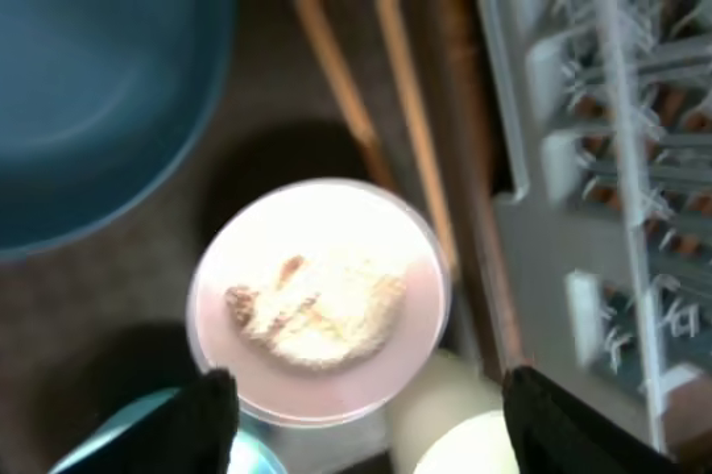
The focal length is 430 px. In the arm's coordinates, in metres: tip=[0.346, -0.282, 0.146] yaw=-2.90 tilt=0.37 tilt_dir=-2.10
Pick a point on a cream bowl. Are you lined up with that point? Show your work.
Cream bowl: at (318, 304)
Going straight down, the gripper lands at: (295, 249)
Gap right in the image ≈ 0.012 m
Gap up in the image ≈ -0.032 m
Image right, in the arm's axes = (cos(yaw), sin(yaw)) = (cos(-2.90), sin(-2.90)) = (-0.971, -0.239)
Image up, in the arm's axes = (-sin(yaw), cos(yaw)) = (0.239, -0.971)
Move = gap right × image right + gap up × image up = 0.012 × (-0.971, -0.239) + (-0.032) × (0.239, -0.971) = (-0.019, 0.028) m
New position = tip + move = (0.346, -0.282) + (-0.019, 0.028) = (0.327, -0.254) m
Length of the move = √((-0.019)² + 0.028²) = 0.034 m
Lined up (within 0.02 m)? 0.034 ≥ 0.02, so no
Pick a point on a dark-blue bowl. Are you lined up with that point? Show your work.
Dark-blue bowl: at (62, 105)
Going straight down, the gripper lands at: (295, 249)
Gap right in the image ≈ -0.106 m
Gap up in the image ≈ 0.072 m
Image right, in the arm's axes = (cos(yaw), sin(yaw)) = (cos(-2.90), sin(-2.90)) = (-0.971, -0.239)
Image up, in the arm's axes = (-sin(yaw), cos(yaw)) = (0.239, -0.971)
Move = gap right × image right + gap up × image up = -0.106 × (-0.971, -0.239) + 0.072 × (0.239, -0.971) = (0.120, -0.045) m
New position = tip + move = (0.346, -0.282) + (0.120, -0.045) = (0.466, -0.327) m
Length of the move = √(0.120² + (-0.045)²) = 0.128 m
Lined up (within 0.02 m)? 0.128 ≥ 0.02, so no
